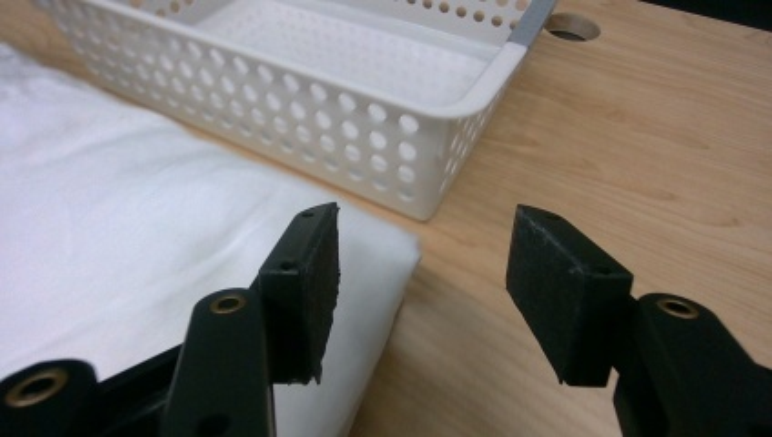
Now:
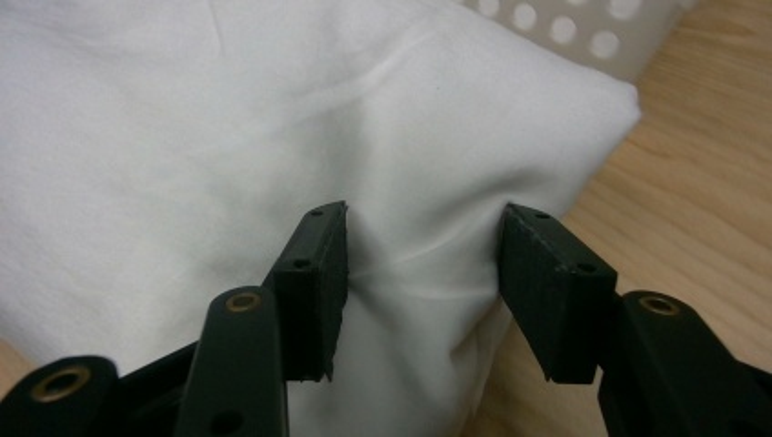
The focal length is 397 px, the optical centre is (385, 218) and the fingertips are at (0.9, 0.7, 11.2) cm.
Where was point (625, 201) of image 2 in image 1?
[441, 283]
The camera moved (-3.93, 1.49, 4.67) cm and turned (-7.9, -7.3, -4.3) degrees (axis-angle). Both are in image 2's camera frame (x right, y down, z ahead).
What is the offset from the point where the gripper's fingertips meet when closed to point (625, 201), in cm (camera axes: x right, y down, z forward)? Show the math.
In image 1: (441, 283)
Lens distortion: small
Without the rotation = (441, 283) rotated by (7.9, 7.3, 4.3) degrees = (490, 235)
Disparity in x = 490 − 625 = -135 px
Pixels from centre = 490 − 385 = 105 px
Depth = (focal length × move right − pixels from centre × move ahead) ÷ disparity = (397 × (-3.93) − 105 × 4.67) ÷ (-135) = (-1560.21 − 490.35) ÷ (-135) = -2050.56 ÷ (-135) = 15.2 cm
Right of the camera = (x − centre x) × depth ÷ focal length = (625 − 385) × 15.2 ÷ 397 = 9.2 cm
Down from the camera = (y − centre y) × depth ÷ focal length = (201 − 218) × 15.2 ÷ 397 = -0.7 cm
Offset = (right, down, depth) − fingertips = (9.2, -0.7, 15.2) − (0.9, 0.7, 11.2) = (8.3, -1.4, 4.0) cm
If I closed now, would that point be between the fingertips? no
